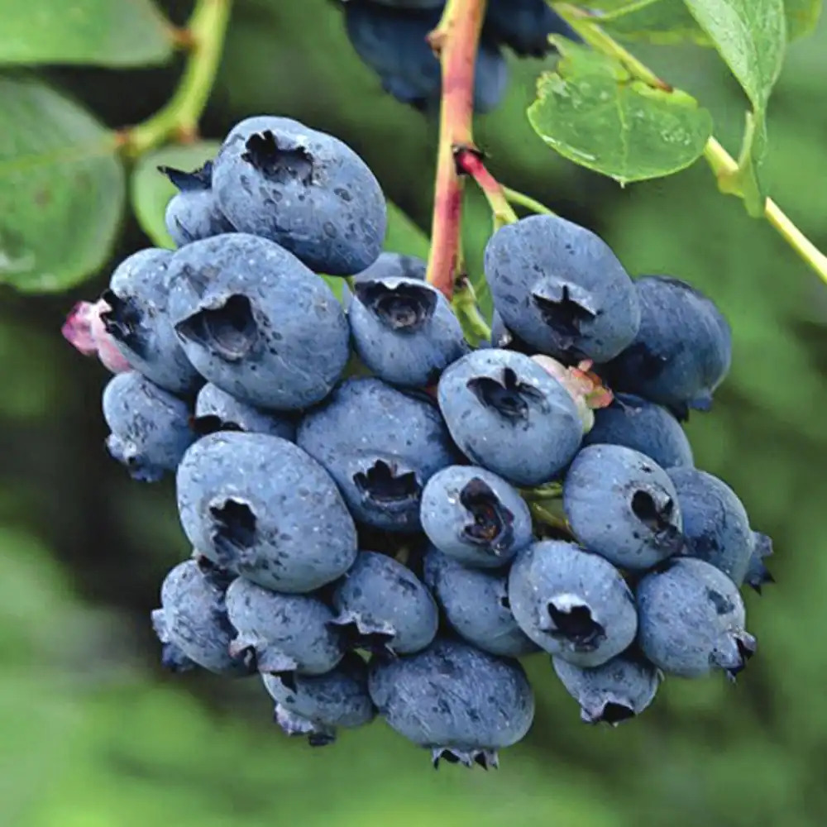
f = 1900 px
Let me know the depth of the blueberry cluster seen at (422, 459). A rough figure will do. About 166 millimetres.
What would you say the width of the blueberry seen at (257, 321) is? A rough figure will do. Approximately 17 millimetres.
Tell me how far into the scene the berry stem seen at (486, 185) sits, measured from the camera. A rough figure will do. The berry stem seen at (486, 185) sits about 186 millimetres away.
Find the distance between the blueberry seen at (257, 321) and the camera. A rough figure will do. That's 161 millimetres.
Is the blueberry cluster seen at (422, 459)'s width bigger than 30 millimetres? Yes
